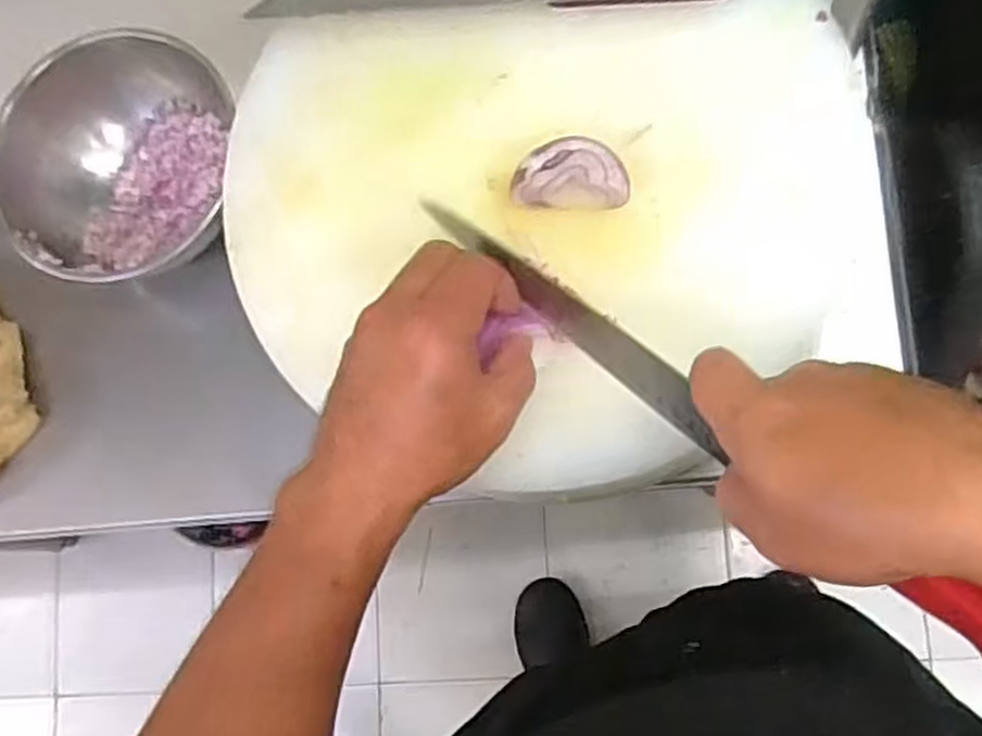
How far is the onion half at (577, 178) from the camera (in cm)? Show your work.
Endpoints: (511, 178), (630, 181)
Actual span: about 6.5 cm
Apparent span = sqrt((630 - 511)^2 + (181 - 178)^2) = 119 px
Focal length: about 810 px
Distance from the camera = focal length * actual span / apparent span = 810 * 6.5 / 119 = 44.2 cm
